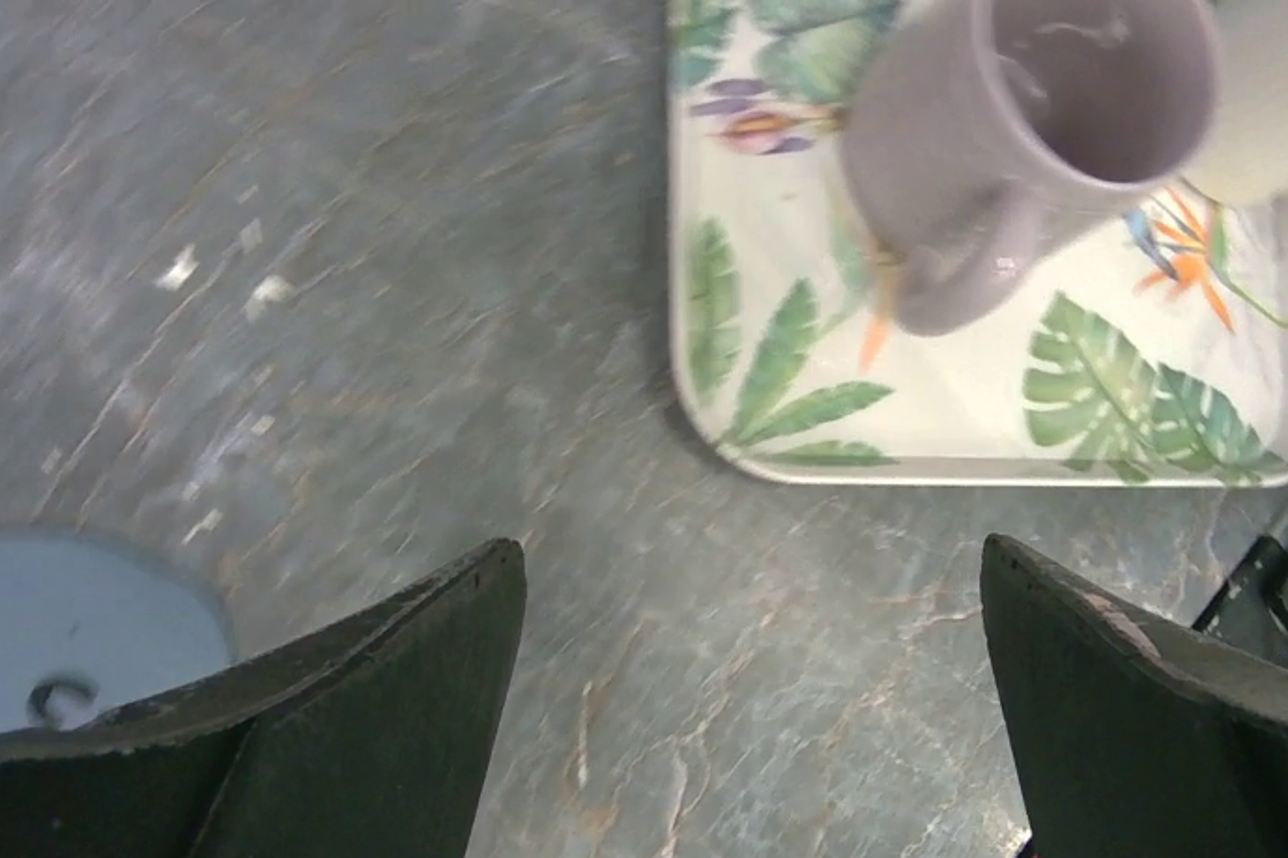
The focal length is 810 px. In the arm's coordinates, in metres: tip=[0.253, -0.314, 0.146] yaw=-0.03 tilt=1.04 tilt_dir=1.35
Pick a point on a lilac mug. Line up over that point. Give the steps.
Lilac mug: pixel (1057, 113)
Going straight down, the gripper lands at: (632, 553)
Error right in the picture ≈ 0.145 m
Error up in the picture ≈ 0.159 m
Picture right, in the arm's axes = (cos(yaw), sin(yaw)) = (cos(-0.03), sin(-0.03)) = (1.000, -0.030)
Picture up, in the arm's axes = (-sin(yaw), cos(yaw)) = (0.030, 1.000)
Move = error right × picture right + error up × picture up = 0.145 × (1.000, -0.030) + 0.159 × (0.030, 1.000) = (0.150, 0.155) m
New position = tip + move = (0.253, -0.314) + (0.150, 0.155) = (0.403, -0.159) m
Distance to move = √(0.150² + 0.155²) = 0.216 m
Lined up before the move (within 0.02 m)? 0.216 ≥ 0.02, so no
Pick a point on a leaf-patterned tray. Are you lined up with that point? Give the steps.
Leaf-patterned tray: pixel (1144, 374)
Going straight down, the gripper lands at: (632, 553)
Error right in the picture ≈ 0.220 m
Error up in the picture ≈ 0.075 m
Picture right, in the arm's axes = (cos(yaw), sin(yaw)) = (cos(-0.03), sin(-0.03)) = (1.000, -0.030)
Picture up, in the arm's axes = (-sin(yaw), cos(yaw)) = (0.030, 1.000)
Move = error right × picture right + error up × picture up = 0.220 × (1.000, -0.030) + 0.075 × (0.030, 1.000) = (0.222, 0.068) m
New position = tip + move = (0.253, -0.314) + (0.222, 0.068) = (0.475, -0.246) m
Distance to move = √(0.222² + 0.068²) = 0.232 m
Lined up (within 0.02 m)? 0.232 ≥ 0.02, so no
